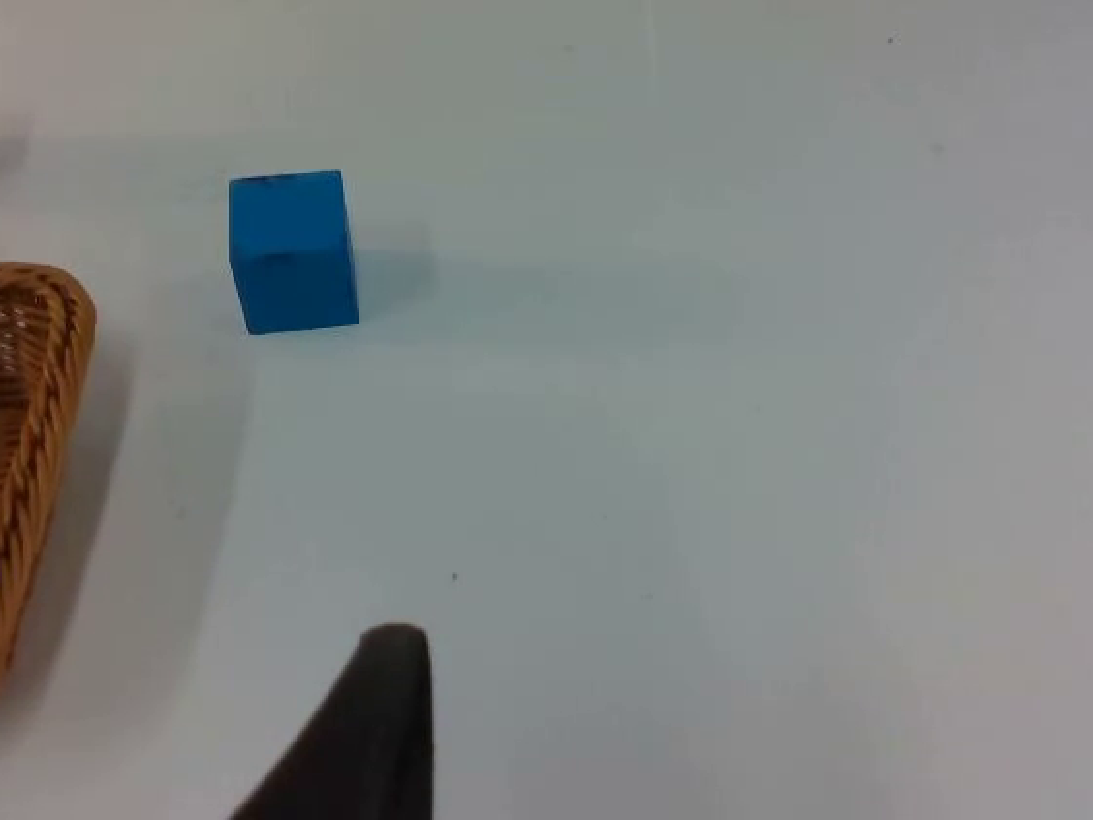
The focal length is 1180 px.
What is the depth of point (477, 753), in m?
0.400
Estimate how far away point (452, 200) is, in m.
0.581
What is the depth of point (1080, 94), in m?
0.618
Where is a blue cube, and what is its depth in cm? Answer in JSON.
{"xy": [291, 252], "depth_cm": 49.0}
